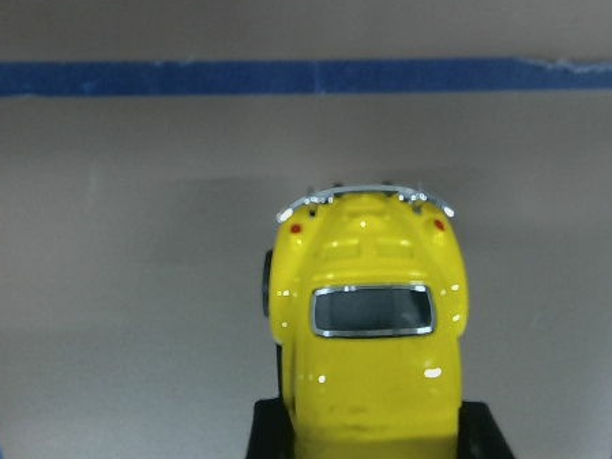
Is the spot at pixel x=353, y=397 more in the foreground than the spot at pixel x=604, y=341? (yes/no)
yes
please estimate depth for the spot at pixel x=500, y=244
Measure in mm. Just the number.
205
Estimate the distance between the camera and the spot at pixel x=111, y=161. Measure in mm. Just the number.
190
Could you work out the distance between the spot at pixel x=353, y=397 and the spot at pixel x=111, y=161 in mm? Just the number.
103
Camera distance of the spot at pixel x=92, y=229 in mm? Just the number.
199
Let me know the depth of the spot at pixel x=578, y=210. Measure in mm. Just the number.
200
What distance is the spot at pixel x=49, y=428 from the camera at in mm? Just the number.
233
